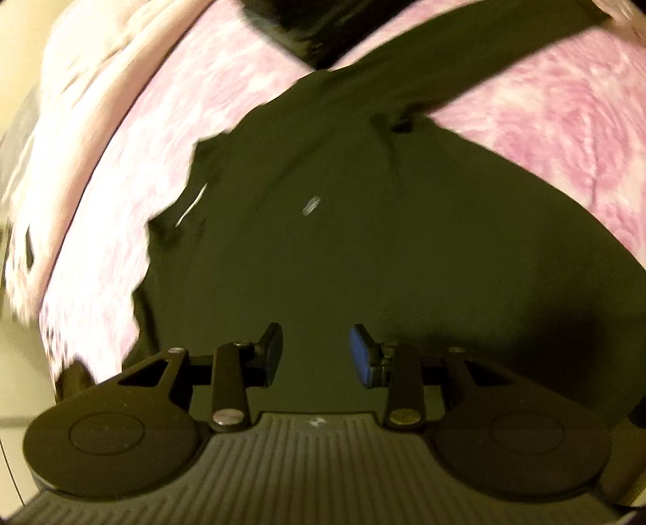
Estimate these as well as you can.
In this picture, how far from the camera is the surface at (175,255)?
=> 0.379 metres
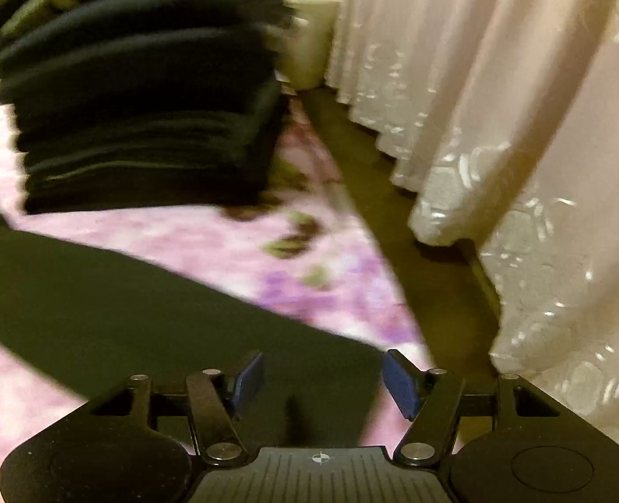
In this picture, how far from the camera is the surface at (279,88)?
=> 0.306 metres
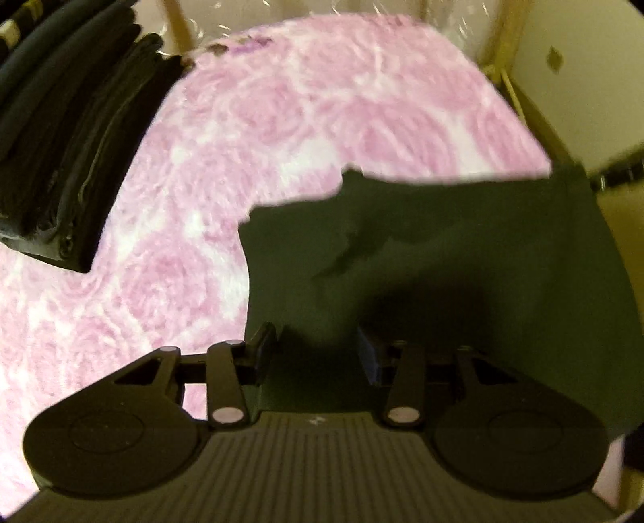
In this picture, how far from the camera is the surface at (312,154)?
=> 0.265 metres
